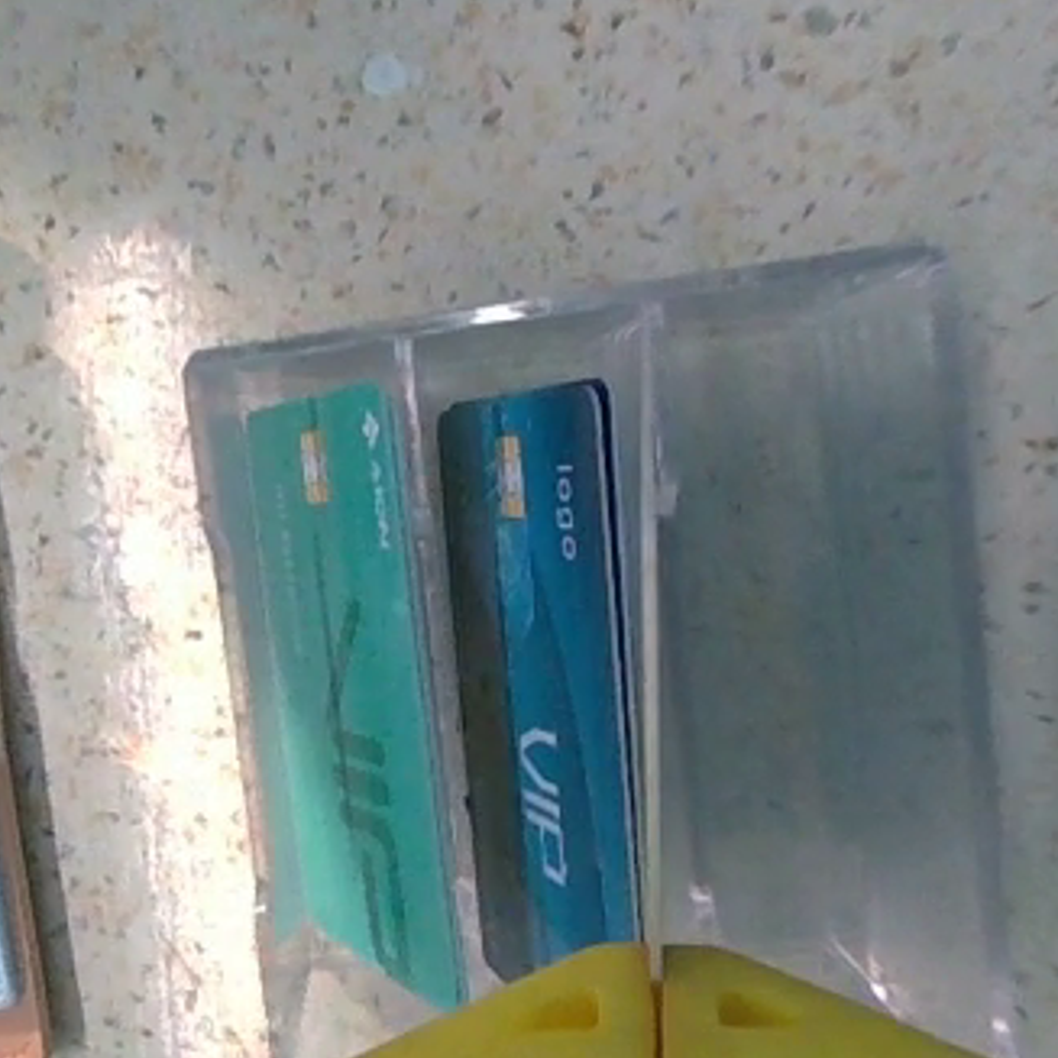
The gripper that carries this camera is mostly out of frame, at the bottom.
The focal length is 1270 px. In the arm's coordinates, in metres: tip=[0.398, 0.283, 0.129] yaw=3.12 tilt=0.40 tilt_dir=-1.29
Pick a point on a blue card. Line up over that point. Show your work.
Blue card: pixel (548, 687)
Spot straight below the gripper: (746, 698)
Error right in the picture ~ -0.023 m
Error up in the picture ~ 0.010 m
Picture right, in the arm's axes = (cos(yaw), sin(yaw)) = (cos(3.12), sin(3.12)) = (-1.000, 0.022)
Picture up, in the arm's axes = (-sin(yaw), cos(yaw)) = (-0.022, -1.000)
Move = error right * picture right + error up * picture up = -0.023 * (-1.000, 0.022) + 0.010 * (-0.022, -1.000) = (0.023, -0.011) m
New position = tip + move = (0.398, 0.283) + (0.023, -0.011) = (0.421, 0.272) m
Distance to move = sqrt(0.023**2 + (-0.011)**2) = 0.025 m
Lined up already (within 0.02 m)? 0.025 >= 0.02, so no
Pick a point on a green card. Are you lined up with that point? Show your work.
Green card: pixel (357, 726)
Spot straight below the gripper: (746, 698)
Error right in the picture ~ -0.055 m
Error up in the picture ~ 0.001 m
Picture right, in the arm's axes = (cos(yaw), sin(yaw)) = (cos(3.12), sin(3.12)) = (-1.000, 0.022)
Picture up, in the arm's axes = (-sin(yaw), cos(yaw)) = (-0.022, -1.000)
Move = error right * picture right + error up * picture up = -0.055 * (-1.000, 0.022) + 0.001 * (-0.022, -1.000) = (0.055, -0.002) m
New position = tip + move = (0.398, 0.283) + (0.055, -0.002) = (0.453, 0.281) m
Distance to move = sqrt(0.055**2 + (-0.002)**2) = 0.055 m
Lined up (within 0.02 m)? 0.055 >= 0.02, so no
